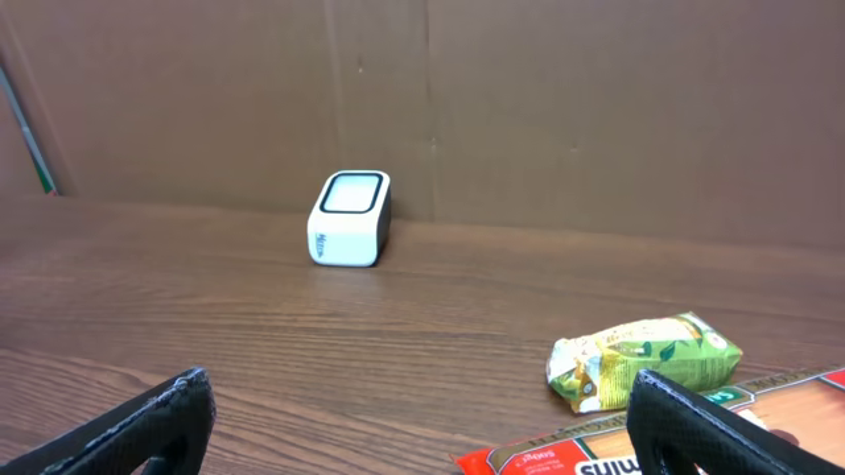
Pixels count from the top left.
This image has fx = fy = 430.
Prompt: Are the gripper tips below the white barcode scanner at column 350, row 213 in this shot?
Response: Yes.

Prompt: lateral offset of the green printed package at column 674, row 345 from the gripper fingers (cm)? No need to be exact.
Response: Right: 19 cm.

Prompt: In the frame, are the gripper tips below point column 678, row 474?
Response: No.

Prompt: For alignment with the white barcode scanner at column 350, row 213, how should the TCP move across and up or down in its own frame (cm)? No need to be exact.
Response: Left: 9 cm; down: 12 cm.

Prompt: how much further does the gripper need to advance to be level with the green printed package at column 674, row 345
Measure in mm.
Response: ~180 mm.

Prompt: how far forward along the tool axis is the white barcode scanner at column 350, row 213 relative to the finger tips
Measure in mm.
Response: ~422 mm.

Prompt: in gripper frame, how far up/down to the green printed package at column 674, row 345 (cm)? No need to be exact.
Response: Down: 13 cm.

